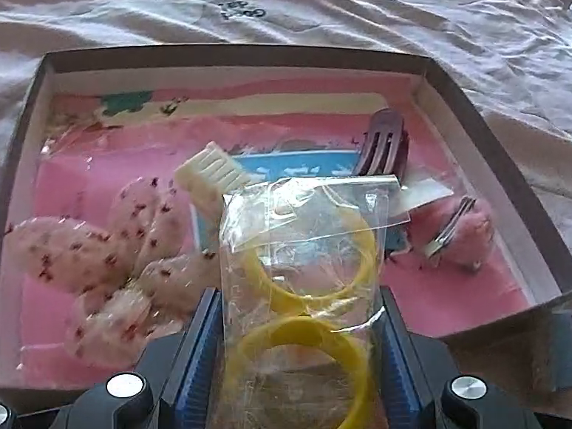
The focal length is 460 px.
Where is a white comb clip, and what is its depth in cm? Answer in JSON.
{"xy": [210, 176], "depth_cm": 21.5}
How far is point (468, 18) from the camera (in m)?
0.516
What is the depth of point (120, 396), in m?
0.073
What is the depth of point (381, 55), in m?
0.344
